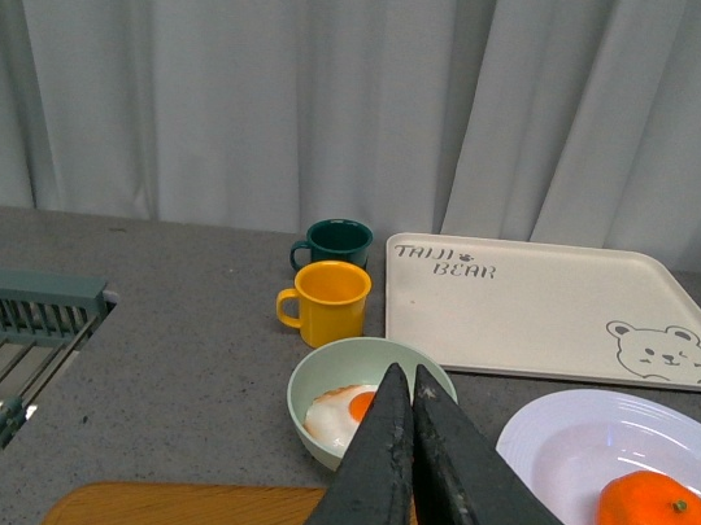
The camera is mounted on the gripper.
Query: What is the distance between the camera and the point at 679,291?
(a) 329 mm
(b) 657 mm
Result: b
Query: how much behind the point at 700,112 is the point at 588,228
(a) 97 mm
(b) 190 mm
(c) 69 mm
(d) 136 mm
Result: a
Query: Any idea how far the point at 700,112 is from the point at 679,291?
(a) 219 mm
(b) 147 mm
Result: a
Query: distance from camera to the point at 466,288?
(a) 646 mm
(b) 342 mm
Result: a
Query: How far back from the lens is the point at 95,491?
(a) 192 mm
(b) 368 mm
(c) 707 mm
Result: b
Query: Measure the straight-line distance from the point at 95,491 to the point at 510,175.
(a) 1234 mm
(b) 576 mm
Result: b
Query: what is distance of the point at 569,302 to the camera
(a) 439 mm
(b) 632 mm
Result: b
